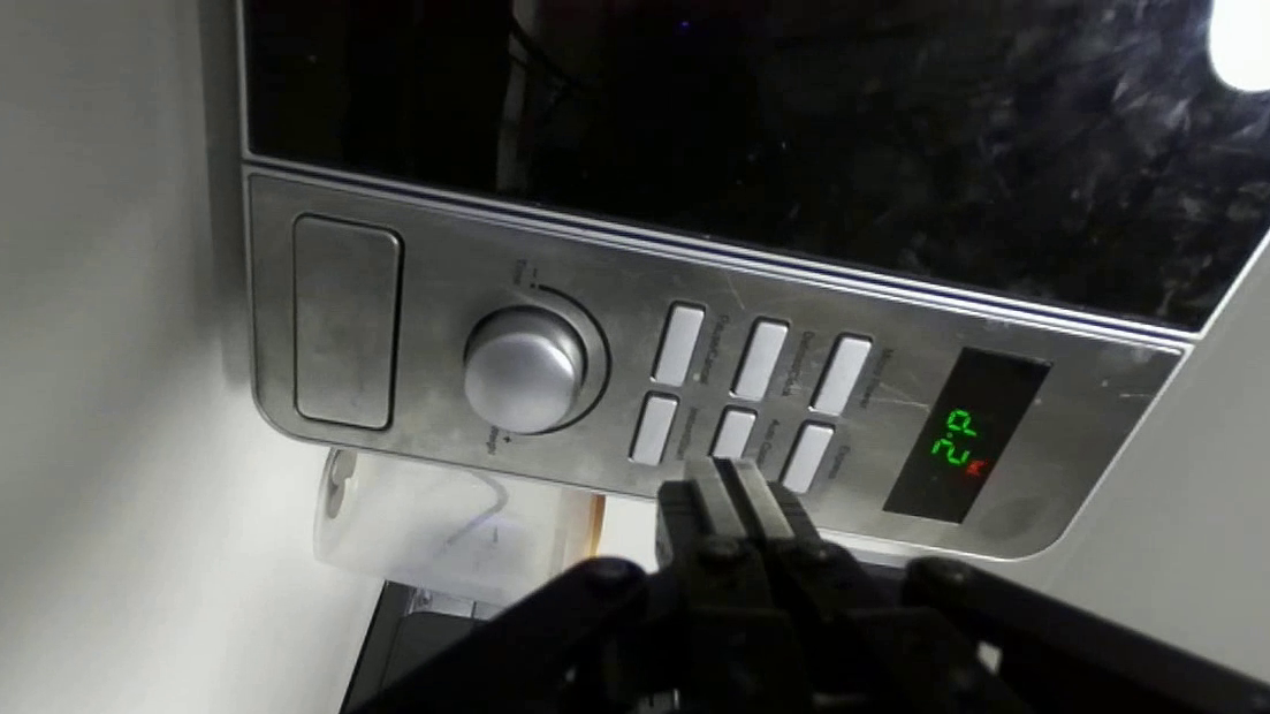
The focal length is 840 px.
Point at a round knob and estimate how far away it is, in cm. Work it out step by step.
Pixel: (523, 371)
Endpoints: (521, 434), (526, 307)
Span in the image = sqrt((526 - 521)^2 + (434 - 307)^2) = 127 px
Physical span ≈ 3.4 cm
Distance from the camera = focal length * physical span / span in the image = 840 * 3.4 / 127 = 22.5 cm
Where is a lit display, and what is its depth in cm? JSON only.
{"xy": [966, 438], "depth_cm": 23.0}
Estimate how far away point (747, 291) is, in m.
0.209
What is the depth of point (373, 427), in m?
0.238
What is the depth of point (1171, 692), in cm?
9.7
